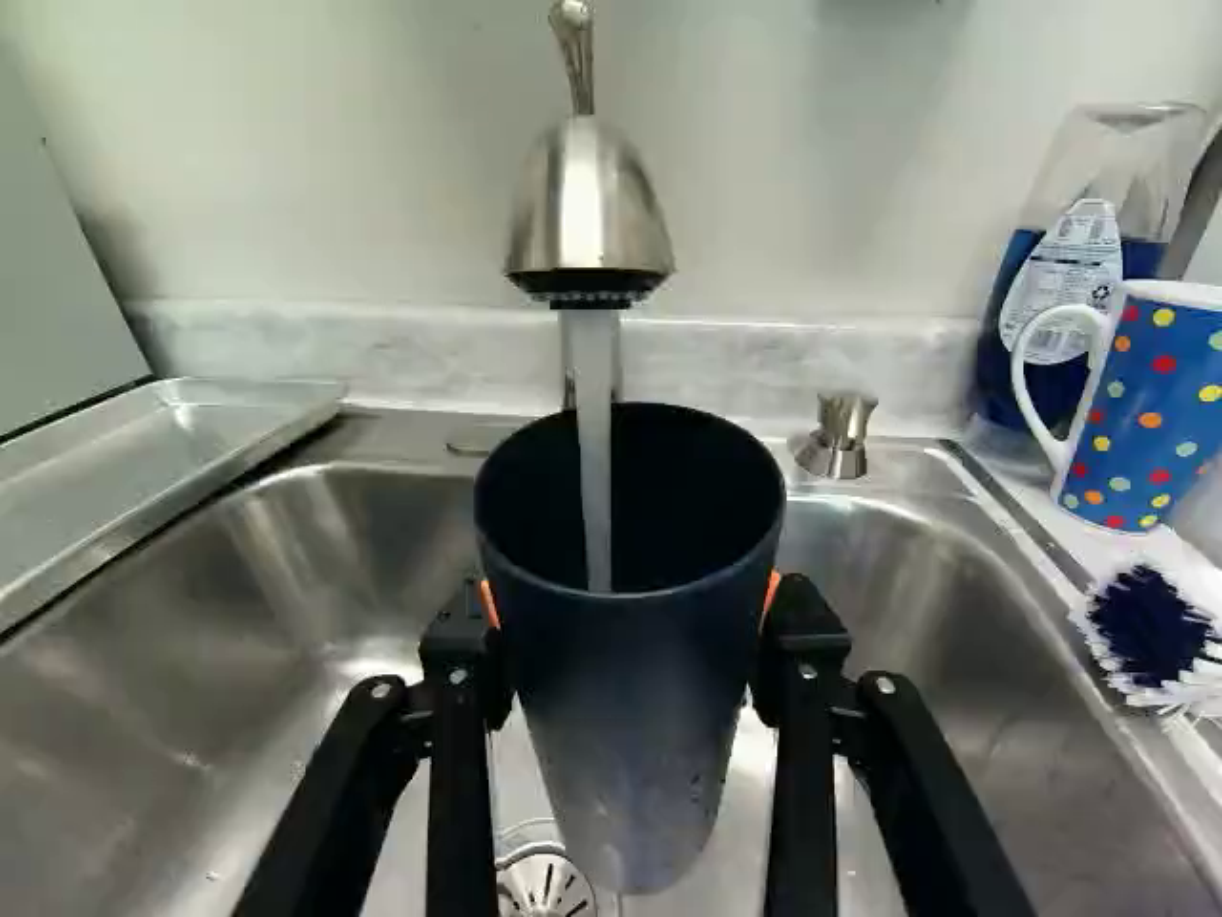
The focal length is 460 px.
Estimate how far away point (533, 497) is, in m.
0.14
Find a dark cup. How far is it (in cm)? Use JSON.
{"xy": [680, 459], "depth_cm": 15.2}
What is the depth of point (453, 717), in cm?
11.2
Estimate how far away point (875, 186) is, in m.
0.36
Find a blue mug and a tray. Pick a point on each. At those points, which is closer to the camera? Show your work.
Blue mug: pixel (1142, 440), depth ≈ 26.1 cm
Tray: pixel (155, 444), depth ≈ 41.0 cm
Compare the depths: 26.1 < 41.0
Closer: blue mug
